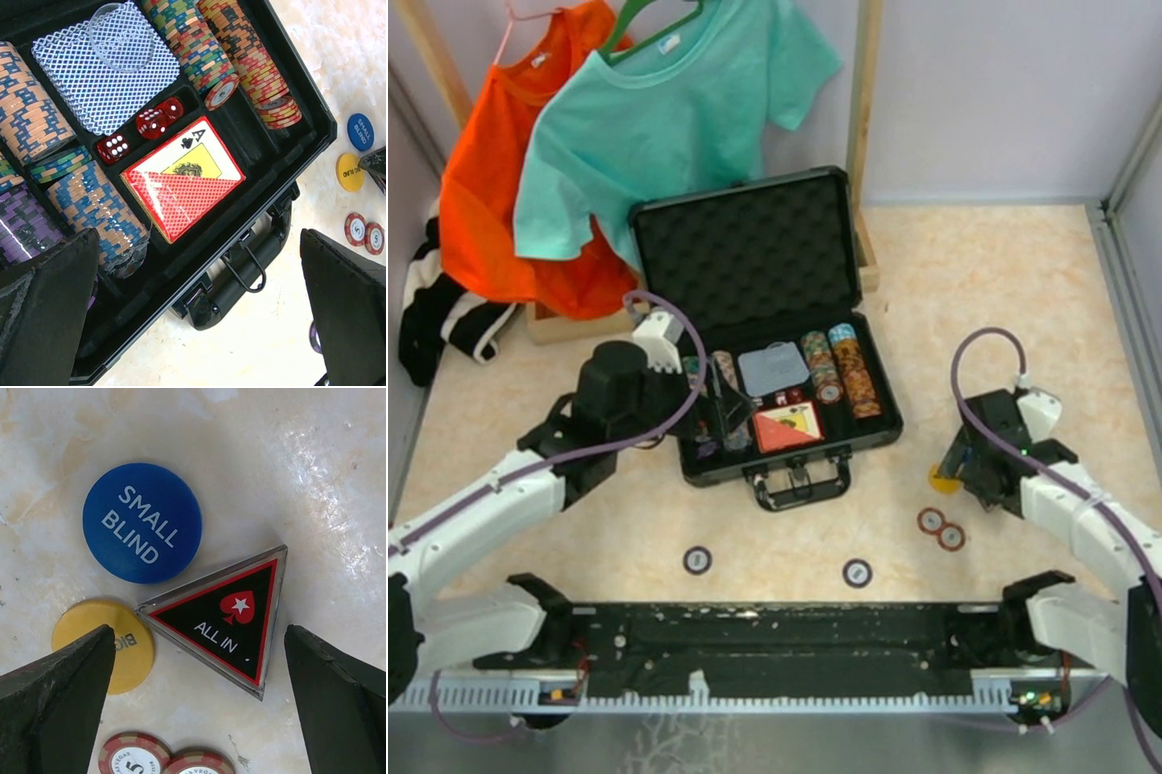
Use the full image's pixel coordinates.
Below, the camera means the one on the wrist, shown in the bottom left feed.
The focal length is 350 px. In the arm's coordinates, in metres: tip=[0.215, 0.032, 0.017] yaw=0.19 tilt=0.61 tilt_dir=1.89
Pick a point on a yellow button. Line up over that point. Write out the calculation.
Yellow button: pixel (132, 665)
Spot straight below the gripper: (201, 630)
Error right in the image ≈ -0.033 m
Error up in the image ≈ -0.021 m
Image right, in the arm's axes = (cos(yaw), sin(yaw)) = (cos(0.19), sin(0.19)) = (0.982, 0.189)
Image up, in the arm's axes = (-sin(yaw), cos(yaw)) = (-0.189, 0.982)
Move = error right * image right + error up * image up = -0.033 * (0.982, 0.189) + (-0.021) * (-0.189, 0.982) = (-0.028, -0.027) m
Target = tip + move = (0.215, 0.032) + (-0.028, -0.027) = (0.187, 0.005) m
Distance to move = sqrt((-0.028)^2 + (-0.027)^2) = 0.039 m
Lined up before moving (within 0.02 m)? 0.039 >= 0.02, so no
